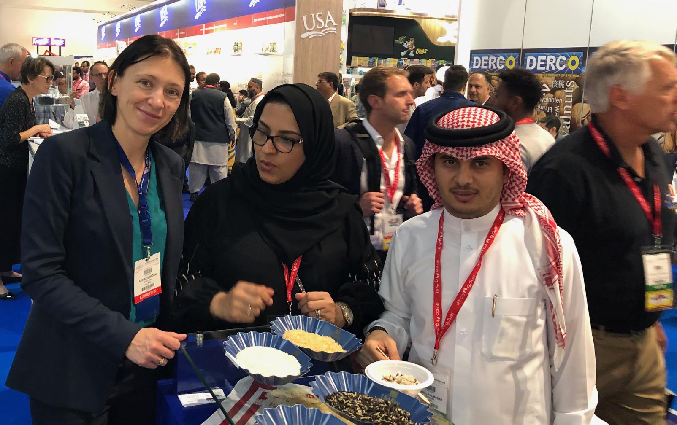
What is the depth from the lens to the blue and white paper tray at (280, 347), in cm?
142.7
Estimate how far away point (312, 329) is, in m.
1.558
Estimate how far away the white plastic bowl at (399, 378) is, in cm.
140.4
